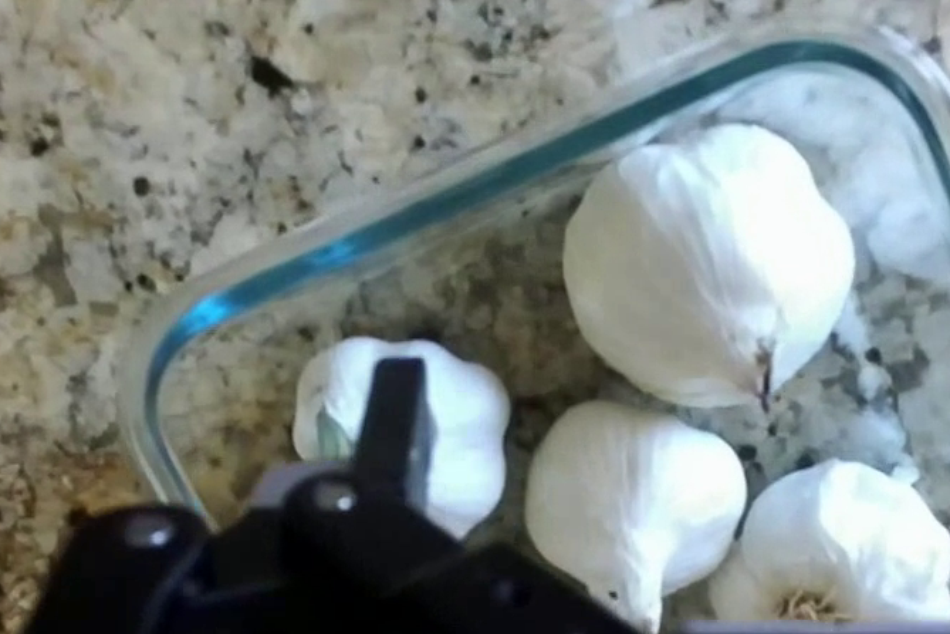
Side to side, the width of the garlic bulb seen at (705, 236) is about fifty-eight millimetres.
